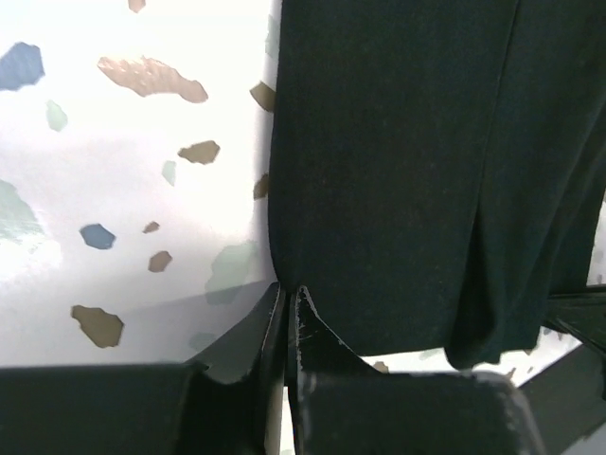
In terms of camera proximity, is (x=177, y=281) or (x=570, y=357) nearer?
(x=177, y=281)

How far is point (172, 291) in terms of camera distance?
130 millimetres

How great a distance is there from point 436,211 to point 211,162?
109 mm

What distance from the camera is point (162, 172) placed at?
11.8 cm

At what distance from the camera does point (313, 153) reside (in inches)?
5.57

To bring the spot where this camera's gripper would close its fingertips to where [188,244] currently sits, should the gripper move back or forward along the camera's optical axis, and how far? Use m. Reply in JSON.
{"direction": "back", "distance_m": 0.019}

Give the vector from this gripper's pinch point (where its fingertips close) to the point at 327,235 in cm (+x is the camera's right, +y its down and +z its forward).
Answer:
(1.6, -2.2, 0.6)

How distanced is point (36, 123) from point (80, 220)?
0.03m

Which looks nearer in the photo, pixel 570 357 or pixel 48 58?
pixel 48 58

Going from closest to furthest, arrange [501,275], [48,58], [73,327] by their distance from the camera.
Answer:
[48,58], [73,327], [501,275]

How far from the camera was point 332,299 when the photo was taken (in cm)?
16.4

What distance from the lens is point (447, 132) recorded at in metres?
0.17

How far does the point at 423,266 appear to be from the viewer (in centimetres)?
18.2

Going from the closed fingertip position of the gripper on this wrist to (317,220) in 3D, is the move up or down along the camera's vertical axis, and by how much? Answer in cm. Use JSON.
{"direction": "up", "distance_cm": 2.9}

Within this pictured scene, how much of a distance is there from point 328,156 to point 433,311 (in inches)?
4.08

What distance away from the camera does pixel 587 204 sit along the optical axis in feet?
0.80

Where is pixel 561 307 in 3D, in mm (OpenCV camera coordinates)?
(164, 50, 238)

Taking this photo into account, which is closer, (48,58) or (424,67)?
(48,58)

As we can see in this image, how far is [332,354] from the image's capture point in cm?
7.9

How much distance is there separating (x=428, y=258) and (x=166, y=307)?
0.12 m

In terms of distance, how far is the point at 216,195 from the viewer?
0.13 meters

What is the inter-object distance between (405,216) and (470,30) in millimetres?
84

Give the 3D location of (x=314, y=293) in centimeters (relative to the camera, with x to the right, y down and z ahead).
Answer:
(0.2, 2.7, 15.9)

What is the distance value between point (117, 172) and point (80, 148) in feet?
0.04

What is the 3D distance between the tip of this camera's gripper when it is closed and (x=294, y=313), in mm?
40

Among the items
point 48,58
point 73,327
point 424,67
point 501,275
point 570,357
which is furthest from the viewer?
point 570,357

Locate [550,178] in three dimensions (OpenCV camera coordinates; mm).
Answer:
(137, -29, 207)
